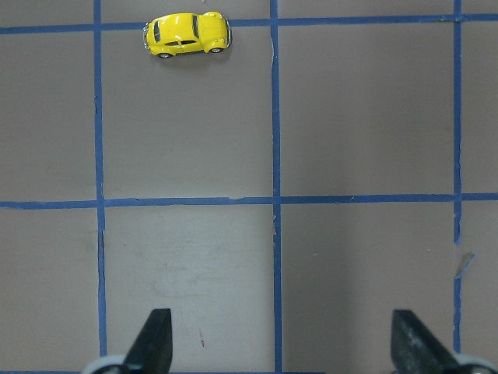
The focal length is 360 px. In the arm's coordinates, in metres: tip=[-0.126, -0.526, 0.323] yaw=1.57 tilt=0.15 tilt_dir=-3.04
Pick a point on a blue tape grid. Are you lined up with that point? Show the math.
Blue tape grid: at (277, 200)
Where the gripper would land: (266, 238)
Error right in the image ≈ 0.016 m
Error up in the image ≈ 0.050 m
Image right, in the arm's axes = (cos(yaw), sin(yaw)) = (cos(1.57), sin(1.57)) = (0.001, 1.000)
Image up, in the arm's axes = (-sin(yaw), cos(yaw)) = (-1.000, 0.001)
Move = error right * image right + error up * image up = 0.016 * (0.001, 1.000) + 0.050 * (-1.000, 0.001) = (-0.050, 0.016) m
Goal = tip + move = (-0.126, -0.526) + (-0.050, 0.016) = (-0.176, -0.510) m
Length of the move = sqrt((-0.050)^2 + 0.016^2) = 0.052 m
Lined up (within 0.02 m)? 0.052 >= 0.02, so no
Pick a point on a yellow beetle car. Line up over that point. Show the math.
Yellow beetle car: at (172, 35)
Where the gripper would land: (266, 238)
Error right in the image ≈ -0.112 m
Error up in the image ≈ 0.260 m
Image right, in the arm's axes = (cos(yaw), sin(yaw)) = (cos(1.57), sin(1.57)) = (0.001, 1.000)
Image up, in the arm's axes = (-sin(yaw), cos(yaw)) = (-1.000, 0.001)
Move = error right * image right + error up * image up = -0.112 * (0.001, 1.000) + 0.260 * (-1.000, 0.001) = (-0.260, -0.112) m
Goal = tip + move = (-0.126, -0.526) + (-0.260, -0.112) = (-0.386, -0.638) m
Length of the move = sqrt((-0.260)^2 + (-0.112)^2) = 0.283 m
Already lined up (within 0.02 m)? 0.283 >= 0.02, so no
